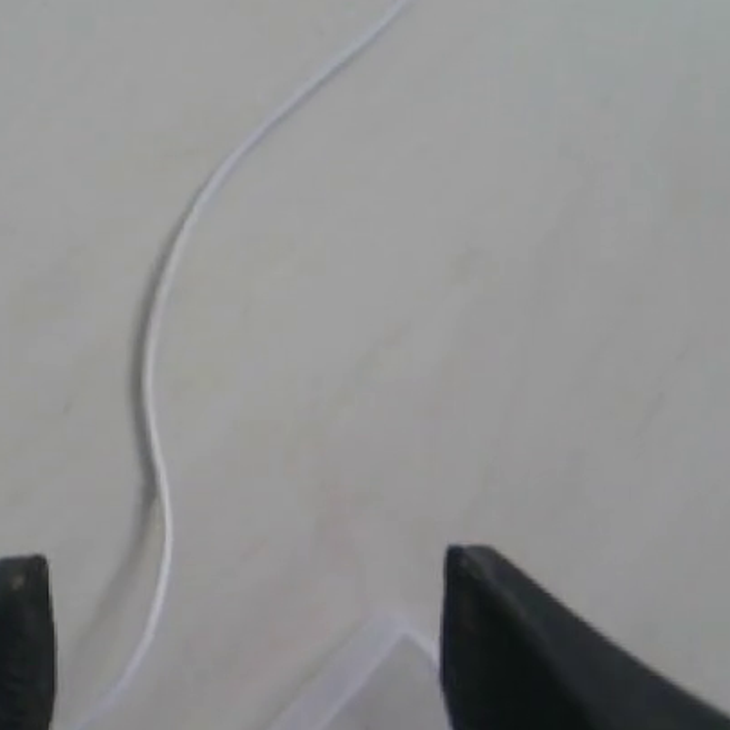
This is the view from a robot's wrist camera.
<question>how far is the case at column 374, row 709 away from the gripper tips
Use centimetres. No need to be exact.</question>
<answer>Distance is 7 cm.</answer>
